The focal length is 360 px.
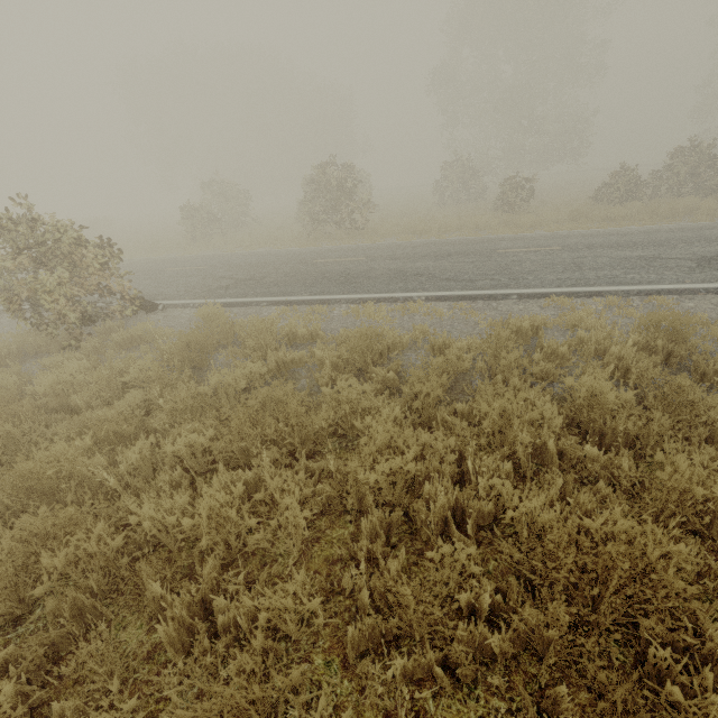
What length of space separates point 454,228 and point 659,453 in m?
15.1

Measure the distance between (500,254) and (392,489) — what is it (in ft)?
30.2

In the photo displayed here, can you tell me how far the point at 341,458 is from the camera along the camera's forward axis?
13.7ft

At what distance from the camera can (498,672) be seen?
2.19 metres

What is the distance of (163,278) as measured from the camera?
12.0 m

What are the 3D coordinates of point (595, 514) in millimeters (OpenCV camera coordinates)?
(1898, 1249, 2885)

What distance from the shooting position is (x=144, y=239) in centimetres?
2256

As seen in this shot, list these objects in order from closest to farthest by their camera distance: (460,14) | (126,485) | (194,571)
(194,571) < (126,485) < (460,14)

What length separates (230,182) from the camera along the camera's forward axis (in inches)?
924

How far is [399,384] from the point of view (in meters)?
5.27

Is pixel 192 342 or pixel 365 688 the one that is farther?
pixel 192 342

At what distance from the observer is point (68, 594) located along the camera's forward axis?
2643 mm

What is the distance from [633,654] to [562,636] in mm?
543

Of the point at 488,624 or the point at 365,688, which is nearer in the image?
the point at 365,688

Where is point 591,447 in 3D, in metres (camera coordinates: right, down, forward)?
(2.33, 0.88, 3.59)

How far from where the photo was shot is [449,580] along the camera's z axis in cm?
281

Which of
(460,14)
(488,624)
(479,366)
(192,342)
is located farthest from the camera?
(460,14)

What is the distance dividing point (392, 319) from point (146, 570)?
5.81 m

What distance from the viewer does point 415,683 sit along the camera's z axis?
2275mm

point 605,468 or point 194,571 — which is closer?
point 194,571
